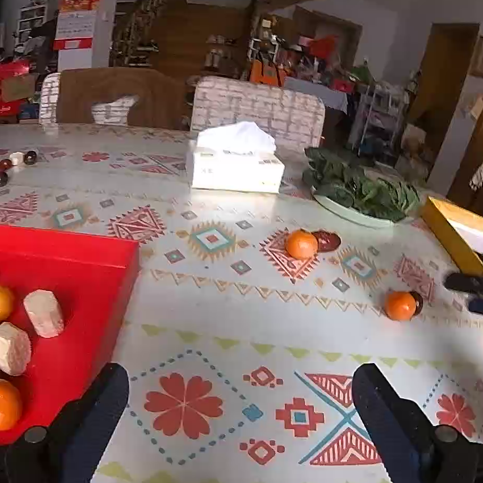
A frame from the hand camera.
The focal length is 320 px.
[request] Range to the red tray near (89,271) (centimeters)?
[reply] In this image, the depth of the red tray near (89,271) is roughly 29.0 cm.
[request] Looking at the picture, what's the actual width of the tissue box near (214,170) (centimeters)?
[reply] To grasp the tissue box near (214,170), the gripper must open about 5.7 cm.
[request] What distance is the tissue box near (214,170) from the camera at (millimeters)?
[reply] Measured from the camera, the tissue box near (214,170) is 445 mm away.
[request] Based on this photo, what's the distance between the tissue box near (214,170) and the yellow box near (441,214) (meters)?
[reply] Taking depth into account, the tissue box near (214,170) and the yellow box near (441,214) are 0.417 m apart.
